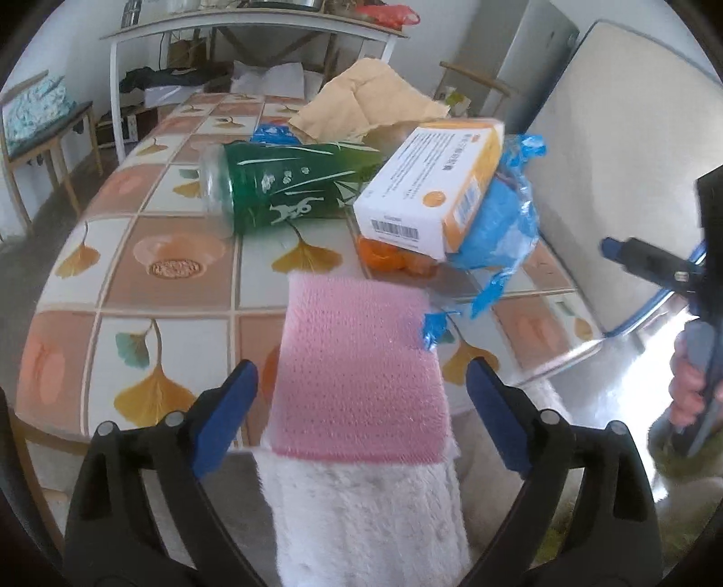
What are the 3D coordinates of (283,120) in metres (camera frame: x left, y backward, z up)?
(0.136, -0.396, 0.283)

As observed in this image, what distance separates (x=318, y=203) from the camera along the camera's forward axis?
206 millimetres

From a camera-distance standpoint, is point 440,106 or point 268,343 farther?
point 440,106

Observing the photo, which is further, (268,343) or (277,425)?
(268,343)

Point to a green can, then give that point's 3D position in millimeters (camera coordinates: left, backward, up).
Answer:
(289,185), at (50, -178, 70)

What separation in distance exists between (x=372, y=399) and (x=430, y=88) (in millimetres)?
2650

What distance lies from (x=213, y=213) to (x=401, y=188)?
0.127 meters

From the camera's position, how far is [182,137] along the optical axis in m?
0.287

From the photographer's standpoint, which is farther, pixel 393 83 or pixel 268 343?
pixel 393 83

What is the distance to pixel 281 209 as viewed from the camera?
187mm

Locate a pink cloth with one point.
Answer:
[357, 370]

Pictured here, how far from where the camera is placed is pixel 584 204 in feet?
3.995

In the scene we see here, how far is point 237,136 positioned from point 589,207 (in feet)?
5.793

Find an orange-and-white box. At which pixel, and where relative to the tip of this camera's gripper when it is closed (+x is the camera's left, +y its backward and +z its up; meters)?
[429, 190], offset (-0.044, -0.039, 0.098)

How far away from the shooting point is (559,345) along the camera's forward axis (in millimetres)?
222

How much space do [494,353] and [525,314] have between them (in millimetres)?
71

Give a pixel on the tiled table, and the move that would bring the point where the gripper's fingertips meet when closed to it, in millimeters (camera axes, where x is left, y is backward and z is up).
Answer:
[172, 271], offset (133, -30, 46)

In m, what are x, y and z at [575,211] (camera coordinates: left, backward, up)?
(-1.293, -1.287, 0.464)

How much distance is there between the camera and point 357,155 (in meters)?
0.205

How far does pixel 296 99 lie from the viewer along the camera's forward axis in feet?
1.669

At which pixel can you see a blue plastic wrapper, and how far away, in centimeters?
(502, 221), 18.3 centimeters

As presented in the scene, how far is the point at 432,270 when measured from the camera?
0.236 meters
